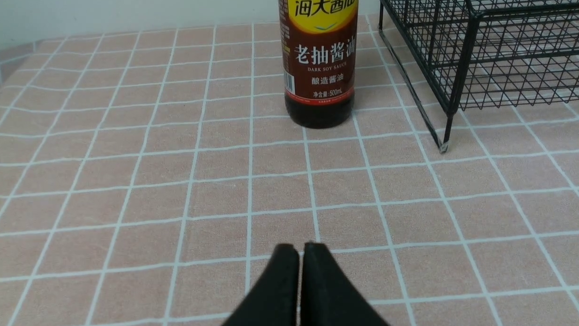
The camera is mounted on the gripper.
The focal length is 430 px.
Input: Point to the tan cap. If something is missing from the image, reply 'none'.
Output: none
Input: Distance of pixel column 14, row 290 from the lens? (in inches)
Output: 11 inches
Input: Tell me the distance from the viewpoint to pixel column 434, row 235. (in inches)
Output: 12 inches
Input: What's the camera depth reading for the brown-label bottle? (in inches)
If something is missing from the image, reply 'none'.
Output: 14 inches
